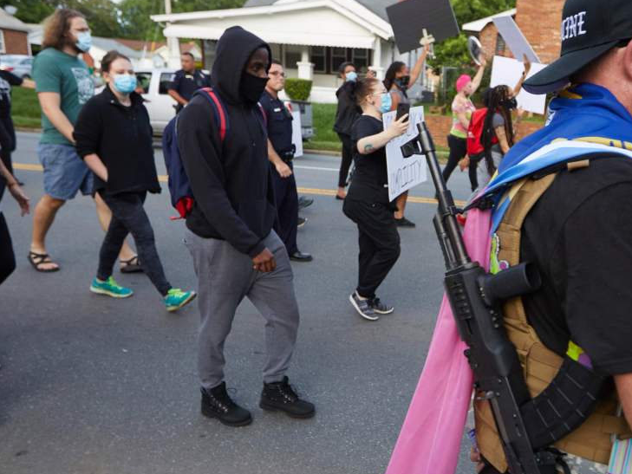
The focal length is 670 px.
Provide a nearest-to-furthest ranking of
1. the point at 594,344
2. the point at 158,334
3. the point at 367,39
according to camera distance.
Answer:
1. the point at 594,344
2. the point at 158,334
3. the point at 367,39

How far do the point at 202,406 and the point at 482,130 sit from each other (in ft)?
17.6

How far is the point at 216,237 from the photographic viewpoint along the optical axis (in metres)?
3.62

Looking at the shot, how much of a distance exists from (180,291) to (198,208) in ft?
7.01

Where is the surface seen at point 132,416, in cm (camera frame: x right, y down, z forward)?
(-99, 101, 393)

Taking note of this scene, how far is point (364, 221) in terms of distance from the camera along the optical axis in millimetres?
5227

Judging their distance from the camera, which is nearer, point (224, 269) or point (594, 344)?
point (594, 344)

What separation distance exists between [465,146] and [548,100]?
816 centimetres

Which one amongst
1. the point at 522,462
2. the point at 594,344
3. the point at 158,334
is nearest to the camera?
the point at 594,344

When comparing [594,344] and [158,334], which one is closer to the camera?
[594,344]

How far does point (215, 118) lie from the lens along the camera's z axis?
3512mm

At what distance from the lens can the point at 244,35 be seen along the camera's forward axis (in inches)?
141

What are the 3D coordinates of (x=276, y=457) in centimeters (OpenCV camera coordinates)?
(-19, 114, 347)

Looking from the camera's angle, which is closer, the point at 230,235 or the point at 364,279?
the point at 230,235

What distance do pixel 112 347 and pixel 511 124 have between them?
156 inches

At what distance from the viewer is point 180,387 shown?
424 centimetres

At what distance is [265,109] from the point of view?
21.4ft

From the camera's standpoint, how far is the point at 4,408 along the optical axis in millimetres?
4072

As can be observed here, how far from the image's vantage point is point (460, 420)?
1.37 m

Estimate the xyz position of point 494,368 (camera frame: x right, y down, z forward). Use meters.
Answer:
(0.36, 0.26, 1.28)

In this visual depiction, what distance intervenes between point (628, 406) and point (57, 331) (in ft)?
15.6

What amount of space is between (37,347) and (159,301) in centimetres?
106

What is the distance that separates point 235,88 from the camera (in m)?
3.54
